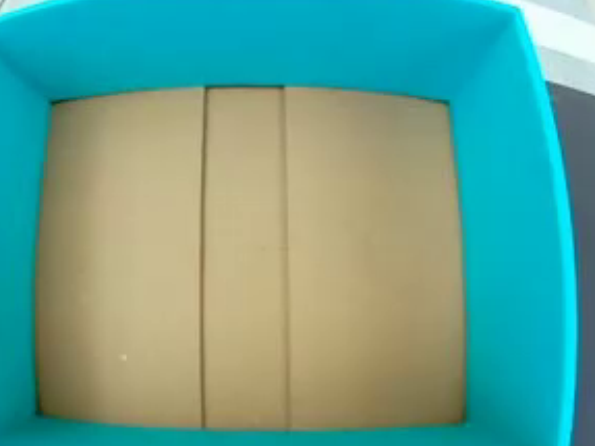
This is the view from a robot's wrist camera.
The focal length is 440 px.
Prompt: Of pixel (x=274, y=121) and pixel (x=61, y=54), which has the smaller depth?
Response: pixel (x=61, y=54)

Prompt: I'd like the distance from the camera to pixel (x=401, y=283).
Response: 0.337 meters

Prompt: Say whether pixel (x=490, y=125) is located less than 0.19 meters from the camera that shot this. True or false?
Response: false

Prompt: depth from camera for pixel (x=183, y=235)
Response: 0.332 meters

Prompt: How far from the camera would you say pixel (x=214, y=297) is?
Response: 0.324 meters

